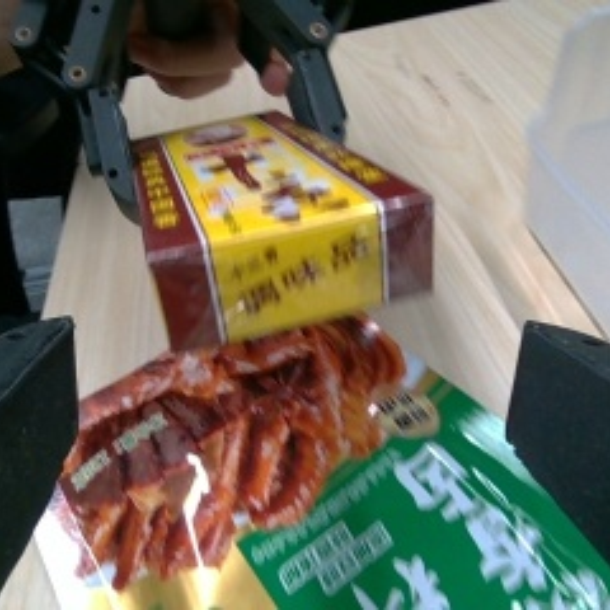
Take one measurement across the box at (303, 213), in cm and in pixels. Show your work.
Actual size: about 5.7 cm
Endpoints: (145, 251), (414, 187)
Size in the image = sqrt((414 - 145)^2 + (251 - 187)^2) = 277 px
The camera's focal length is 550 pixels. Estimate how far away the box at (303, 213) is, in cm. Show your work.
Depth = focal length * actual size / size in the image = 550 * 5.7 / 277 = 11.3 cm
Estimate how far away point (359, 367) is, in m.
0.22
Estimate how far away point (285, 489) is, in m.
0.19
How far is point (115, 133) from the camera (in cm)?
16.8
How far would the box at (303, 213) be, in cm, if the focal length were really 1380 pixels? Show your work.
Depth = focal length * actual size / size in the image = 1380 * 5.7 / 277 = 28.4 cm
